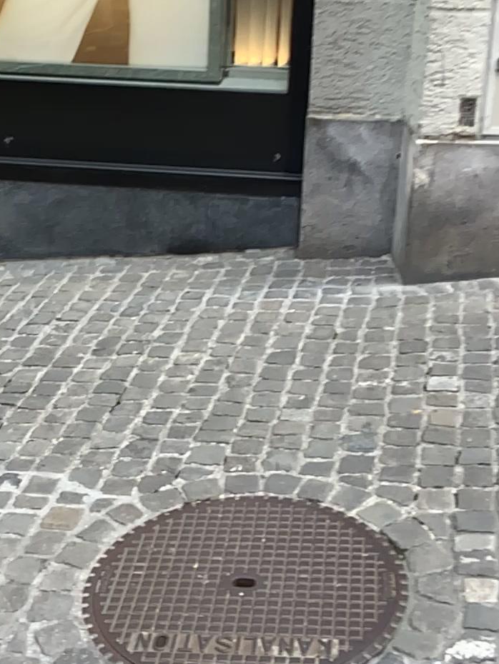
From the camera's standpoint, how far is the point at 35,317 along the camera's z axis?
4175 millimetres

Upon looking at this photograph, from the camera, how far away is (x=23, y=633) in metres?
2.48

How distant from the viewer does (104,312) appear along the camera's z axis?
13.7 feet

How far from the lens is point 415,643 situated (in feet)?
7.83

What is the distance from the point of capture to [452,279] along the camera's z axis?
4224mm

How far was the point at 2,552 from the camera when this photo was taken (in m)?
2.77

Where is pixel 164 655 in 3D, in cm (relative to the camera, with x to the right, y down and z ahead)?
(-18, 67, 239)

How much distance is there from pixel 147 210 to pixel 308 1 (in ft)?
3.47

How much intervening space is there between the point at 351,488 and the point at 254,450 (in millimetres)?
329

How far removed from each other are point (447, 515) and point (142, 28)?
2519mm

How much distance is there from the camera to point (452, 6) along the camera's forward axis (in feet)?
12.5

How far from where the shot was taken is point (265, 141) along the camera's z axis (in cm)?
449

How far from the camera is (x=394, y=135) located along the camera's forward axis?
4.30 meters

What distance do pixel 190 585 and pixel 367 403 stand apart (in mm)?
958

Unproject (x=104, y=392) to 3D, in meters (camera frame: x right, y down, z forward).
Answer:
(-0.46, 0.19, 3.57)

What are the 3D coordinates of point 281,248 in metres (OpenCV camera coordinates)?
(0.13, -0.34, 4.61)
